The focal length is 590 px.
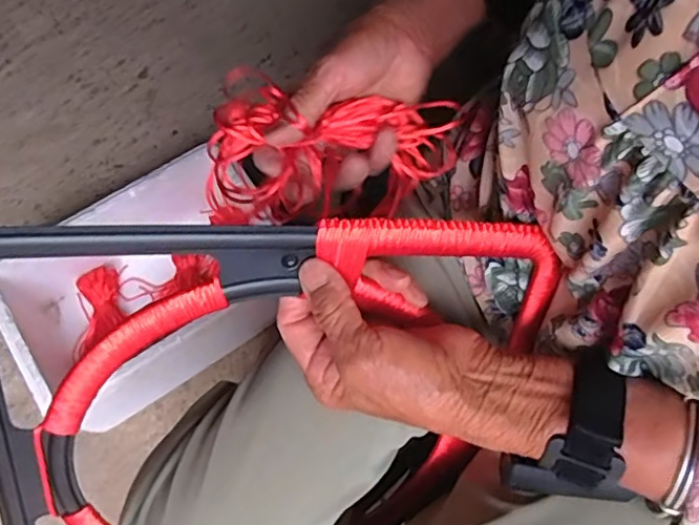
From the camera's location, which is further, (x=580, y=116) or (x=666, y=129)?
(x=580, y=116)

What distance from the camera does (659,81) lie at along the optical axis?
199 millimetres

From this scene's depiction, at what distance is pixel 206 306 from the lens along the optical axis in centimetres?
31.4

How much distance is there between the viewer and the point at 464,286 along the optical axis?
1.261ft

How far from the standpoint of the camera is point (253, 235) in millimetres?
303

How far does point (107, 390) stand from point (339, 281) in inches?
18.09

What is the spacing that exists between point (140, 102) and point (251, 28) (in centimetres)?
23.2

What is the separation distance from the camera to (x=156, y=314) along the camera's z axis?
313 millimetres

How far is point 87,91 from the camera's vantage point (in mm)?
993

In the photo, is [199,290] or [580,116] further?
[199,290]

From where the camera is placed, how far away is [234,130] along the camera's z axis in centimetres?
36.0

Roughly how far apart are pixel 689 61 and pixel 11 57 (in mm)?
1126

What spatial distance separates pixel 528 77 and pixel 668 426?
178 millimetres

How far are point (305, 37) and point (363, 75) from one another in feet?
2.333

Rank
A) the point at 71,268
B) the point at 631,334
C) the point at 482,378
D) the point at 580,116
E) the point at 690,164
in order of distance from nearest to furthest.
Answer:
1. the point at 690,164
2. the point at 580,116
3. the point at 631,334
4. the point at 482,378
5. the point at 71,268

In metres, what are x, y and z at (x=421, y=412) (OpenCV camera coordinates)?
(0.035, 0.073, 0.289)

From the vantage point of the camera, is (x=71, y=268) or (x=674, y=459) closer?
(x=674, y=459)

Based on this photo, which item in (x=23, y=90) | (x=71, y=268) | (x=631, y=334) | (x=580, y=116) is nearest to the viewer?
(x=580, y=116)

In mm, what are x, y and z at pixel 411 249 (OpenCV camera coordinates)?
(34, -7, 322)

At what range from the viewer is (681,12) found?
0.185 metres

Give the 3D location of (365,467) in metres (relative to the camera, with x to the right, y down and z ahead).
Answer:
(0.010, 0.130, 0.374)

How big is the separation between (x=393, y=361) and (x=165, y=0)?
3.285 feet

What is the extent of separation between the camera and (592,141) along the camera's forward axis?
23.6 cm
